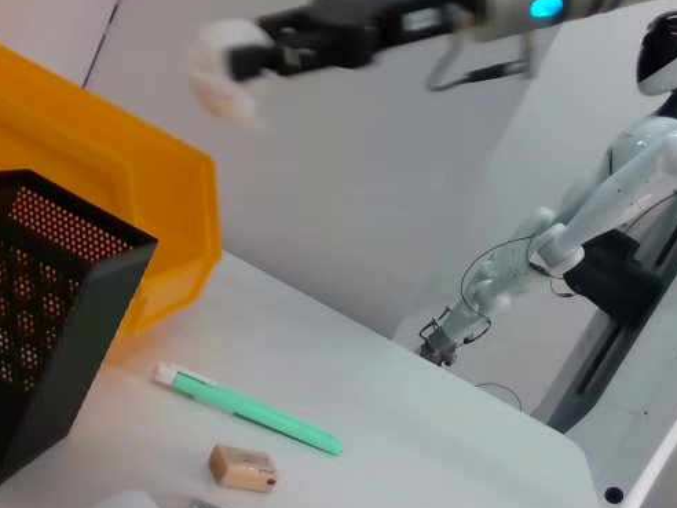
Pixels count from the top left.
Looking at this photo, is pixel x=87, y=490 or pixel x=194, y=366 farther from where the picture was taken?
Pixel x=194, y=366.
How far is it from pixel x=87, y=490 over to pixel x=573, y=310?
Roughly 245.4 cm.
closest to cam between pixel x=590, y=393 and pixel x=573, y=310?
Pixel x=590, y=393.
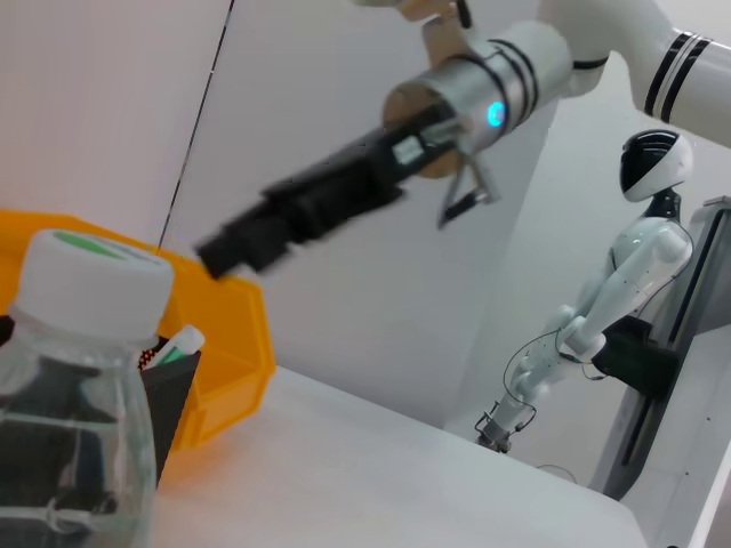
Looking at this photo, is pixel x=119, y=274 or pixel x=500, y=359 farther from where the picture was taken?
Pixel x=500, y=359.
How far is it from pixel x=660, y=387 over to pixel x=119, y=274?
Roughly 206.2 cm.
closest to cam between pixel x=177, y=510 and pixel x=102, y=360?
Pixel x=102, y=360.
